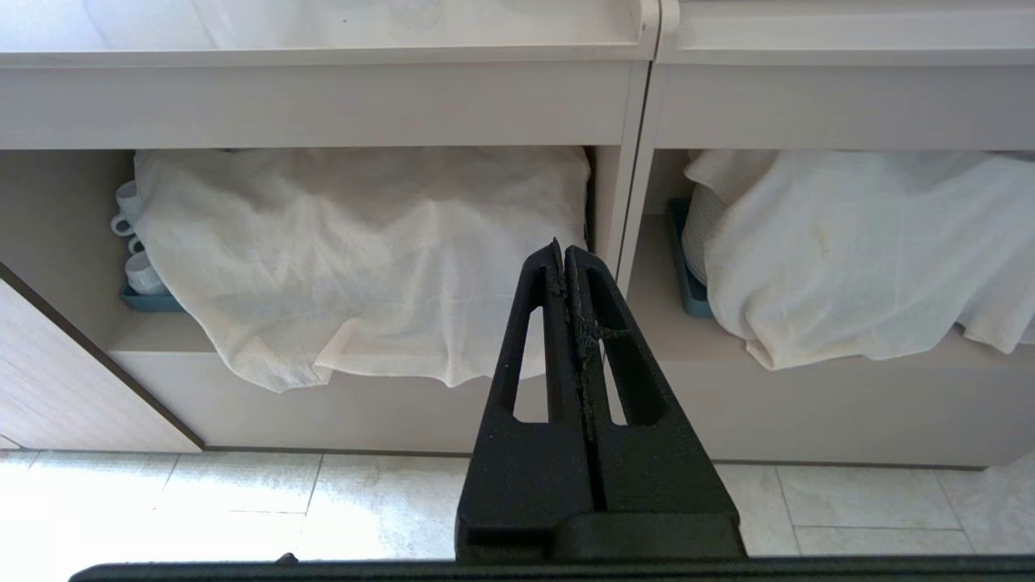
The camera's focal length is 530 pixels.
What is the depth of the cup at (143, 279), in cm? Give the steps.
Real size: about 7.0 cm
Edge pixels: (131, 257), (152, 294)
Size in pixels = sqrt((152 - 131)^2 + (294 - 257)^2) = 43 px
Distance = focal length * real size / size in pixels = 530 * 7.0 / 43 = 86.3 cm
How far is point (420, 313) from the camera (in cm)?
80.1
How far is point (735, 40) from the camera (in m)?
0.45
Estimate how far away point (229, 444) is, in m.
1.11
